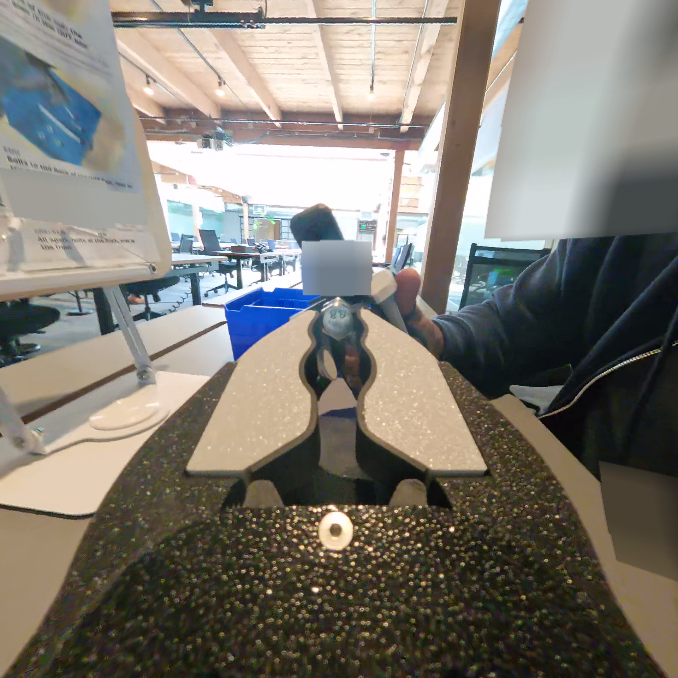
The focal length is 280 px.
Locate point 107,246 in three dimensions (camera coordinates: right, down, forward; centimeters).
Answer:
(-26.0, -10.3, 31.9)

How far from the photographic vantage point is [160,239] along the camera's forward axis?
399 mm

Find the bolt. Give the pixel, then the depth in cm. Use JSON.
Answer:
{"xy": [337, 323], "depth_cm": 13.7}

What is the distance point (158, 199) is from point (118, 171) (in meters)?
0.062

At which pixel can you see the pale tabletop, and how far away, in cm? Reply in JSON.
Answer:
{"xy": [53, 558], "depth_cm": 18.0}

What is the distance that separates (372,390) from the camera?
82 millimetres

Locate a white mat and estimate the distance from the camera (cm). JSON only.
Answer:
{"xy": [73, 477], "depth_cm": 23.6}

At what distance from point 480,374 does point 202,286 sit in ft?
17.456

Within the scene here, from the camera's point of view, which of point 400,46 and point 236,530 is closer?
point 236,530

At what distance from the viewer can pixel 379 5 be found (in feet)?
9.970

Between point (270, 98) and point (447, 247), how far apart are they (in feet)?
16.999

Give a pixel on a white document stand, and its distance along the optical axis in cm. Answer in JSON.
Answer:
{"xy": [124, 414], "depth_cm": 30.8}

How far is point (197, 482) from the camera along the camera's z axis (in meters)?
0.060

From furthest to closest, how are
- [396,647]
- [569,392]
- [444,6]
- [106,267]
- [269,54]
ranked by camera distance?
[269,54], [444,6], [569,392], [106,267], [396,647]

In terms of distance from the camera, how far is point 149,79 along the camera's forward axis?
4.541 m

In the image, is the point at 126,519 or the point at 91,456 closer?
the point at 126,519

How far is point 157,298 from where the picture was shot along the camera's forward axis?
2816 mm

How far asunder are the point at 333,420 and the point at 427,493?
11.34 inches

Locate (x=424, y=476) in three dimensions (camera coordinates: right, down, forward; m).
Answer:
(0.019, 0.030, 0.062)

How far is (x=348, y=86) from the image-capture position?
458.9cm

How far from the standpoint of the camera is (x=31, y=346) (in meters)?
2.314
